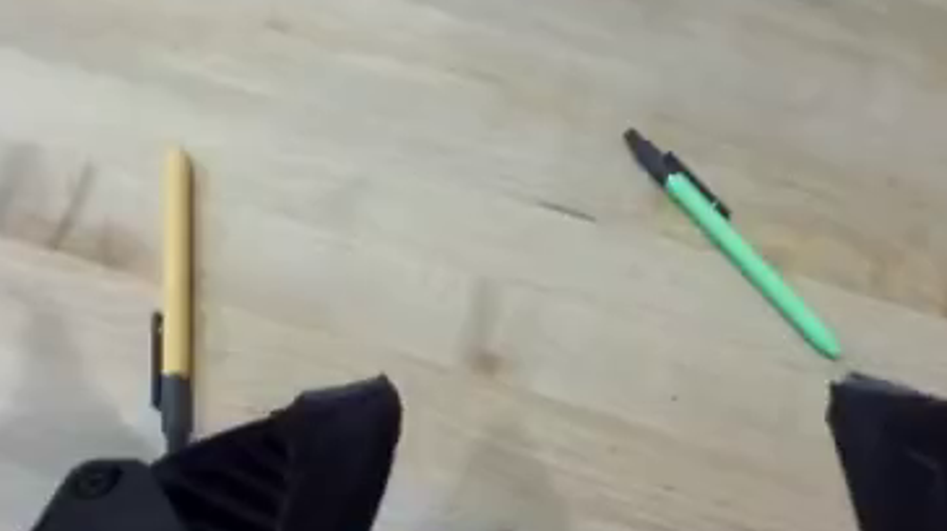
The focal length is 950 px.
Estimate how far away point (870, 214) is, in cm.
45.9
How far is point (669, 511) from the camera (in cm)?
39.7
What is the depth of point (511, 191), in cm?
44.8
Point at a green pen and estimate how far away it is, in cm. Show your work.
Position in the image: (734, 251)
Edge pixels: (630, 130), (840, 354)
Span in pixels = sqrt((840 - 630)**2 + (354 - 130)**2) = 307 px
Real span ~ 14.6 cm
Depth = focal length * real span / span in pixels = 950 * 14.6 / 307 = 45.2 cm
